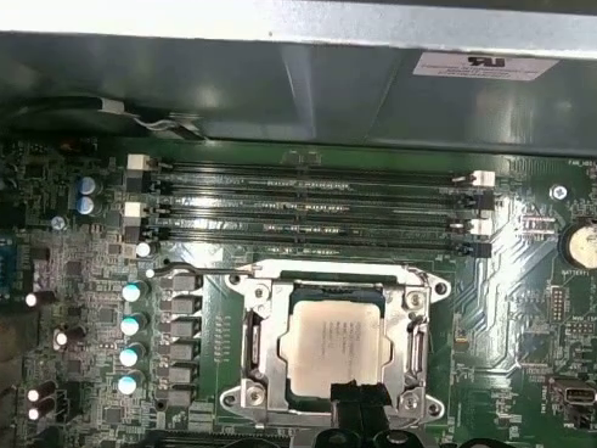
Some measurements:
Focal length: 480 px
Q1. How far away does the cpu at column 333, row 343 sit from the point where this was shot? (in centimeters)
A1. 21.5 centimeters

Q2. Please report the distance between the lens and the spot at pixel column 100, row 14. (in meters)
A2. 0.075 meters

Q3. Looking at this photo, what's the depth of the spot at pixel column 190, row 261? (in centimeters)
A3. 22.7 centimeters

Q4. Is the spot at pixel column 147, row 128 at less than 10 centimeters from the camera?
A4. no

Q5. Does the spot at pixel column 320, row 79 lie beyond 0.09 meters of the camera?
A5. yes

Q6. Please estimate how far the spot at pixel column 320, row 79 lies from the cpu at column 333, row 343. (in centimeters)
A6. 12.5 centimeters

